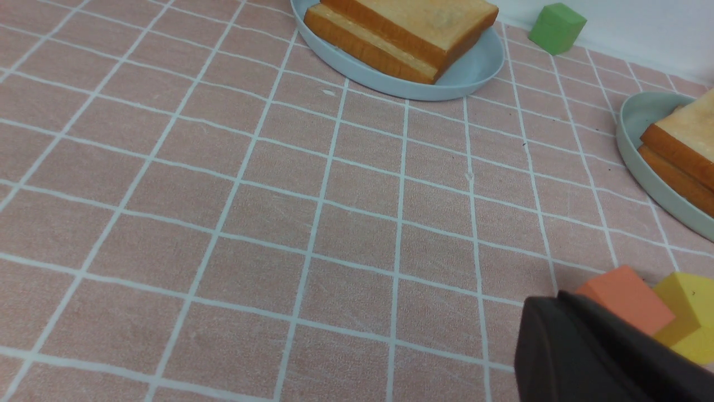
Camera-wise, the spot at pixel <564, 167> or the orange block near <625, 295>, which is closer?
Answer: the orange block near <625, 295>
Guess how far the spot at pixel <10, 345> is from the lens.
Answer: 7.8 inches
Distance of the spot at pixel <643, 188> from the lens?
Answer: 15.3 inches
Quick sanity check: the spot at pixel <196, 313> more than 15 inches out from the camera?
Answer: no
